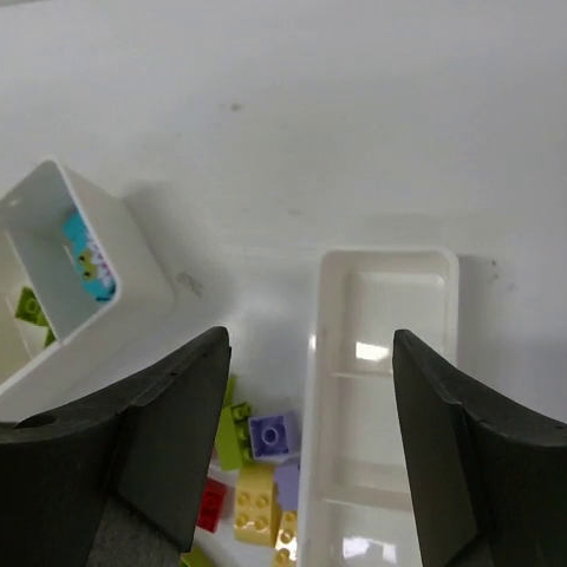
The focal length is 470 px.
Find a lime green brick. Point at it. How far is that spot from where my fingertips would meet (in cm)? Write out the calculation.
Where the fingertips would meet: at (308, 339), depth ≈ 14.9 cm
Lime green brick: at (234, 437), depth ≈ 35.6 cm
Forward = object depth - fingertip depth = 35.6 - 14.9 = 20.7 cm
Right of the fingertips ≈ -6.5 cm
Down from the fingertips ≈ 10.2 cm
Distance = sqrt(forward^2 + right^2 + down^2) = sqrt(20.7^2 + (-6.5)^2 + 10.2^2) = 24.0 cm
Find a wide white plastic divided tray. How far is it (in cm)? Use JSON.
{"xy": [376, 292], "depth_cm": 36.7}
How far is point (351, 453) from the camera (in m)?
0.355
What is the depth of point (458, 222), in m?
0.359
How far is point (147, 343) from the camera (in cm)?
42.2
